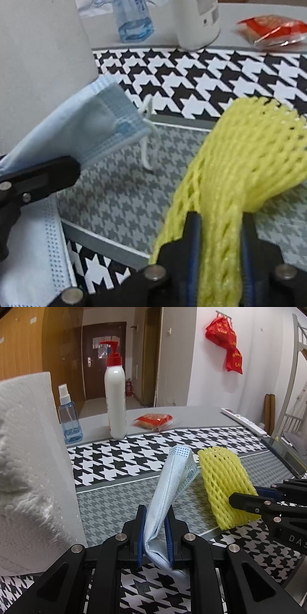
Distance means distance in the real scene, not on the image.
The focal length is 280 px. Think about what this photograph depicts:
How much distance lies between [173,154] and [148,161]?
2.0 centimetres

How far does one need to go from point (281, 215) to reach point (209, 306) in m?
0.075

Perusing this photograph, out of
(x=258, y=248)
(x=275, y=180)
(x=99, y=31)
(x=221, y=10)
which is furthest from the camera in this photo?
(x=99, y=31)

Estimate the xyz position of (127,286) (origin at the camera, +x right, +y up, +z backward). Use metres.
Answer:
(-0.009, -0.039, -0.075)

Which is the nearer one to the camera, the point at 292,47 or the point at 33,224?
the point at 33,224

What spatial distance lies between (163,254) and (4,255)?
7.3cm

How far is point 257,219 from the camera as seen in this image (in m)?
0.147

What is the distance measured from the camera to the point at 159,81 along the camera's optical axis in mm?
273

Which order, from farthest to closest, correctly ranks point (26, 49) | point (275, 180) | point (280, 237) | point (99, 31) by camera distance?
1. point (99, 31)
2. point (26, 49)
3. point (280, 237)
4. point (275, 180)

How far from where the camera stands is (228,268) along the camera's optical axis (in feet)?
0.324

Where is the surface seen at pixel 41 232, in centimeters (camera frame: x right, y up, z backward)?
(-6.6, -4.4, -14.4)

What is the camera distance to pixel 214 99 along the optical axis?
0.753ft

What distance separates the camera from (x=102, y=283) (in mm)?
150

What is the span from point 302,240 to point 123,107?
0.121m

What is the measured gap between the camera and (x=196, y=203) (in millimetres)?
125

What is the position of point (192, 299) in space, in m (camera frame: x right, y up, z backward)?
(0.009, -0.043, -0.071)

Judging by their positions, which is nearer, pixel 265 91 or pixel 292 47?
pixel 265 91

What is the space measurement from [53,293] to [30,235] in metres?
0.034

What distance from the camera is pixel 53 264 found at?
0.133 m

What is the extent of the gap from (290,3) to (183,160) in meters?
2.740

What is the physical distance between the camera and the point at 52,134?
0.454 ft

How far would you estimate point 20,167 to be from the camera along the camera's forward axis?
5.64 inches

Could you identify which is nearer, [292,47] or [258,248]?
[258,248]
